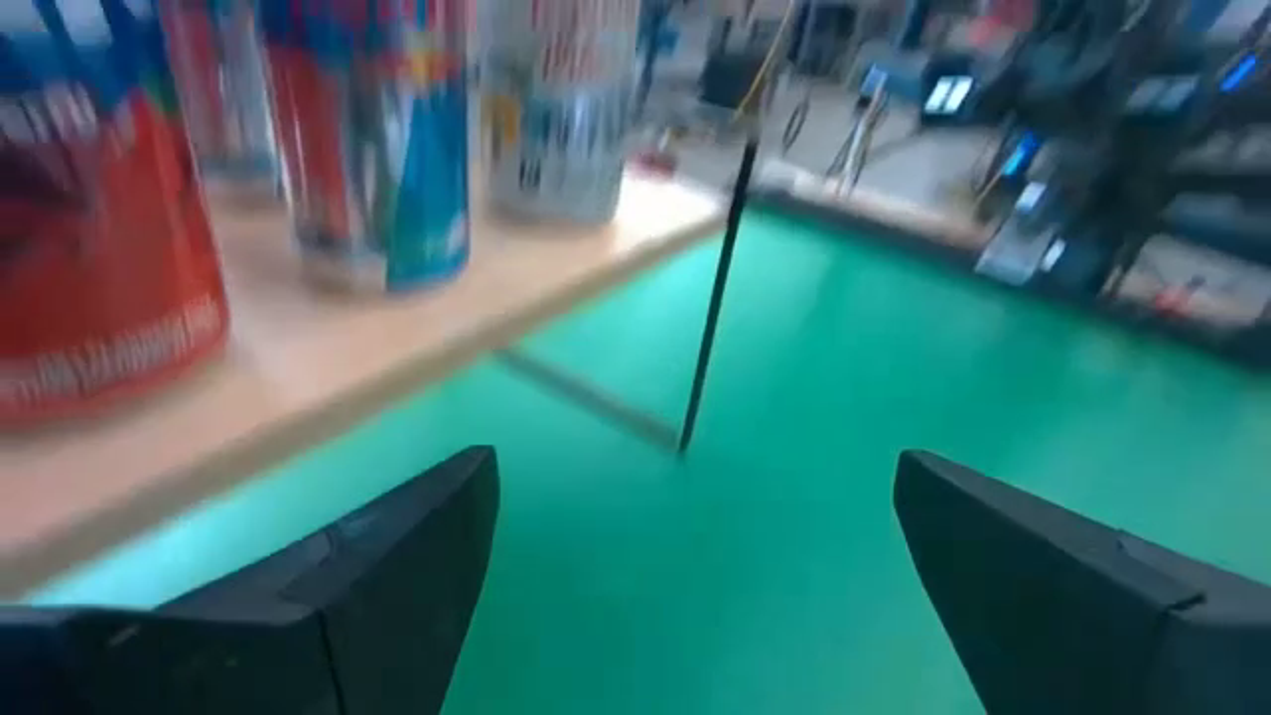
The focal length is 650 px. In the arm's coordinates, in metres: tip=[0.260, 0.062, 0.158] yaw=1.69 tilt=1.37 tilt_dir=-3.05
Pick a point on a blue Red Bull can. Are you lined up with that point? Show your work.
Blue Red Bull can: pixel (364, 56)
Where the gripper would land, going straight down: below the image
Error right in the image ≈ -0.086 m
Error up in the image ≈ 0.091 m
Image right, in the arm's axes = (cos(yaw), sin(yaw)) = (cos(1.69), sin(1.69)) = (-0.119, 0.993)
Image up, in the arm's axes = (-sin(yaw), cos(yaw)) = (-0.993, -0.119)
Move = error right * image right + error up * image up = -0.086 * (-0.119, 0.993) + 0.091 * (-0.993, -0.119) = (-0.080, -0.096) m
New position = tip + move = (0.260, 0.062) + (-0.080, -0.096) = (0.180, -0.034) m
Distance to move = sqrt((-0.080)^2 + (-0.096)^2) = 0.125 m
Lined up (within 0.02 m)? 0.125 >= 0.02, so no
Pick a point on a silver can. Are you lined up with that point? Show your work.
Silver can: pixel (559, 68)
Where the gripper would land, going straight down: below the image
Error right in the image ≈ -0.045 m
Error up in the image ≈ 0.157 m
Image right, in the arm's axes = (cos(yaw), sin(yaw)) = (cos(1.69), sin(1.69)) = (-0.119, 0.993)
Image up, in the arm's axes = (-sin(yaw), cos(yaw)) = (-0.993, -0.119)
Move = error right * image right + error up * image up = -0.045 * (-0.119, 0.993) + 0.157 * (-0.993, -0.119) = (-0.151, -0.063) m
New position = tip + move = (0.260, 0.062) + (-0.151, -0.063) = (0.109, -0.001) m
Distance to move = sqrt((-0.151)^2 + (-0.063)^2) = 0.164 m
Lined up (within 0.02 m)? 0.164 >= 0.02, so no
